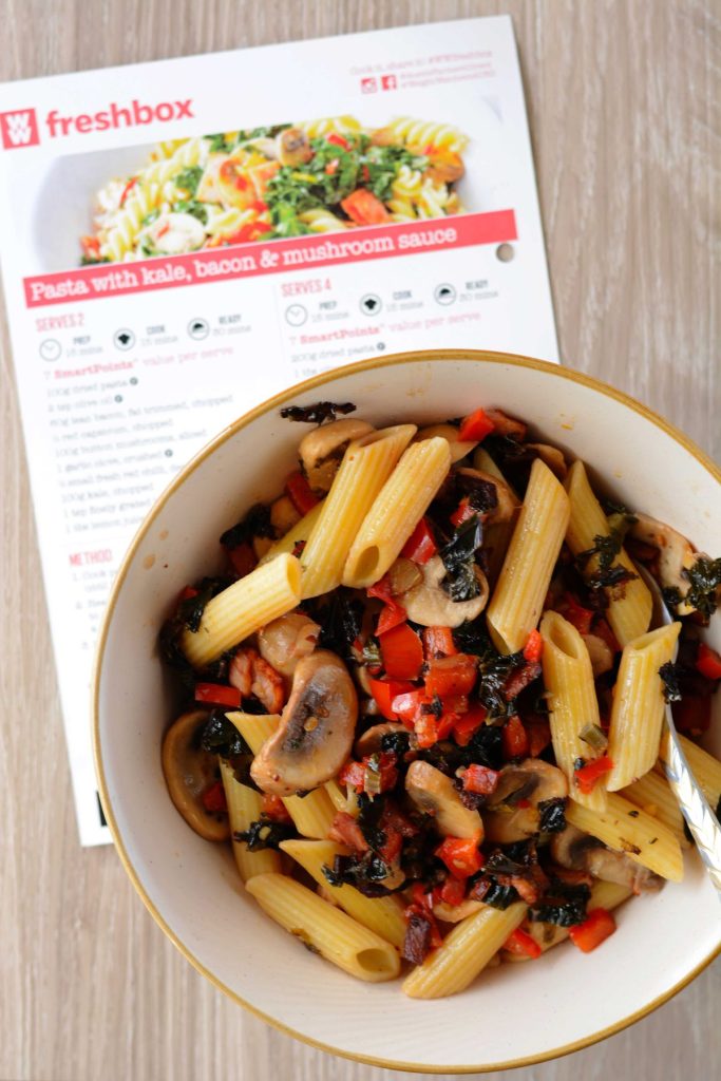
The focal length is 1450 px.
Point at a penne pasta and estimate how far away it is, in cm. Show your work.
Pixel: (569, 701)
Edge pixels: (555, 612), (588, 807)
Span in pixels = √((588 − 555)² + (807 − 612)²) = 198 px
Physical span ≈ 5.1 cm
Depth = focal length × physical span ÷ span in pixels = 1450 × 5.1 ÷ 198 = 37.3 cm
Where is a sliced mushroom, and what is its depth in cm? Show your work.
Pixel: (310, 728)
Edge pixels: (281, 795), (340, 659)
Span in pixels = √((340 − 281)² + (795 − 659)²) = 148 px
Physical span ≈ 3.9 cm
Depth = focal length × physical span ÷ span in pixels = 1450 × 3.9 ÷ 148 = 38.2 cm
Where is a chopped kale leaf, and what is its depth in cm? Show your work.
Pixel: (317, 412)
Edge pixels: (280, 414), (357, 408)
Span in pixels = √((357 − 280)² + (414 − 408)²) = 77 px
Physical span ≈ 2.0 cm
Depth = focal length × physical span ÷ span in pixels = 1450 × 2.0 ÷ 77 = 37.7 cm
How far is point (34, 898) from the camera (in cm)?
45.8
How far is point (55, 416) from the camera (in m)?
0.46
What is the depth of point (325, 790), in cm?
39.4
